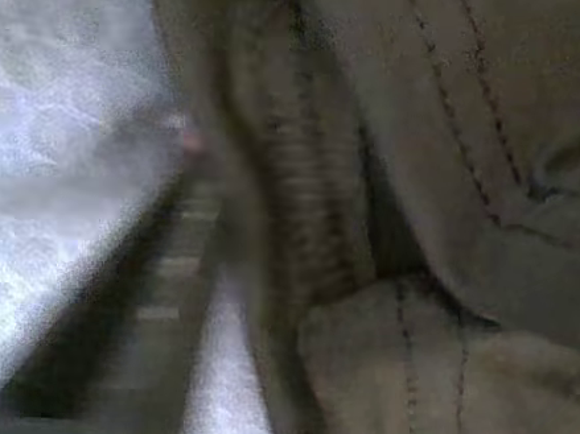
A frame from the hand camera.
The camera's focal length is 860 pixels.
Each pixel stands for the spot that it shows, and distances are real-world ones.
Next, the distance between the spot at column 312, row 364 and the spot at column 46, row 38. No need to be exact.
approximately 6 centimetres
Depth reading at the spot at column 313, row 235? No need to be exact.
approximately 13 centimetres
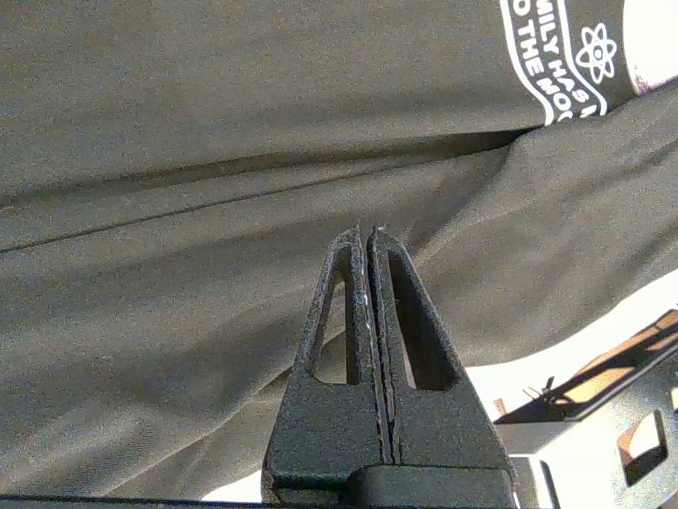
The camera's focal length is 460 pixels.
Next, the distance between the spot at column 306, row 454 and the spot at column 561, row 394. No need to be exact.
approximately 40 centimetres
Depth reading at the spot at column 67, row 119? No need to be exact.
approximately 11 centimetres
